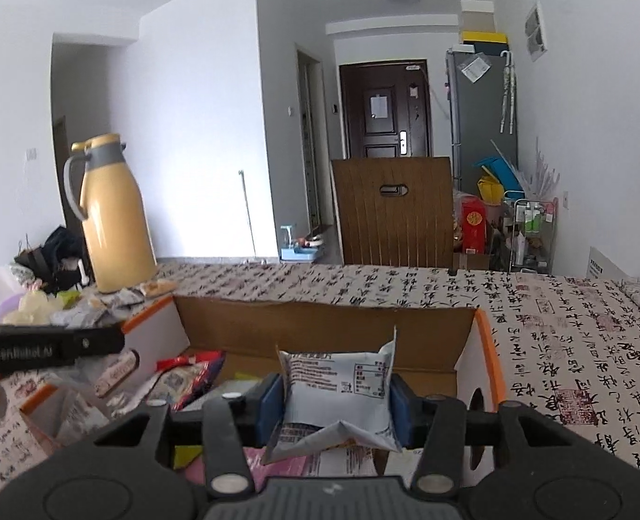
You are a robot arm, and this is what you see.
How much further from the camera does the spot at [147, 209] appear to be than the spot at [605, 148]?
The front-to-back separation from the spot at [605, 148] back to the spot at [147, 209] is 2.28 m.
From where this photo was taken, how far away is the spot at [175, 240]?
The scene depth at the spot at [175, 240] is 3.24 m.
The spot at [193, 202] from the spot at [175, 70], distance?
The estimated distance from the spot at [175, 70] to the spot at [193, 202] is 1.28 m.
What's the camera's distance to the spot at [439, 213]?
The range from the camera to the spot at [439, 213] is 1.09 m.
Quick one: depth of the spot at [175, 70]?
The spot at [175, 70] has a depth from the camera of 2.66 m.
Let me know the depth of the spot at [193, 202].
Relative to the camera, the spot at [193, 202] sits at a depth of 3.04 m.
